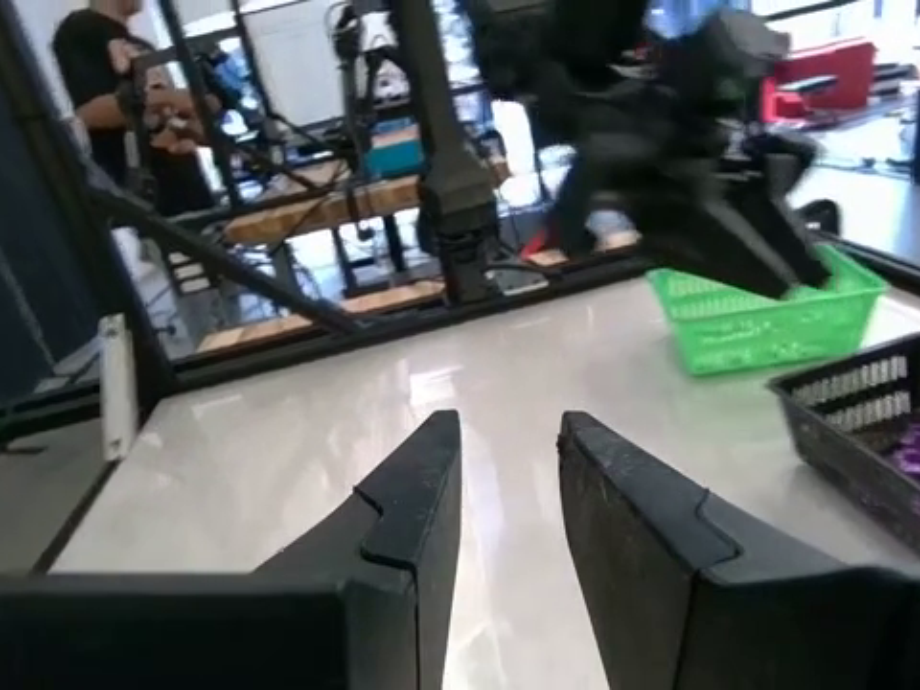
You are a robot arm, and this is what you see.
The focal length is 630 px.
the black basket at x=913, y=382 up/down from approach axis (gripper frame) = 10 cm down.
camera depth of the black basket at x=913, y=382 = 38 cm.
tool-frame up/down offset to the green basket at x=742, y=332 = 10 cm down.
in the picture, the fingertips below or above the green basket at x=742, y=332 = Below.
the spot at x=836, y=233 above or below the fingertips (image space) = Above.
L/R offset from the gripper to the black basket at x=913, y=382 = 26 cm right.
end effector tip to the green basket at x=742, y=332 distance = 41 cm.
